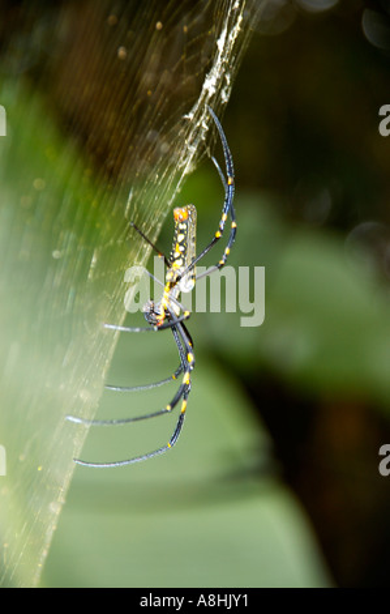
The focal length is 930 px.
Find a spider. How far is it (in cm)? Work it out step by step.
Pixel: (171, 303)
Endpoints: (127, 463), (215, 115)
Size in pixels = sqrt((215 - 127)^2 + (463 - 115)^2) = 359 px
True size ≈ 12.5 cm
Depth = focal length * true size / size in pixels = 930 * 12.5 / 359 = 32.4 cm
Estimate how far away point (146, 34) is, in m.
0.310
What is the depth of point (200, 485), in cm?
36.3
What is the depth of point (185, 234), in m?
0.305
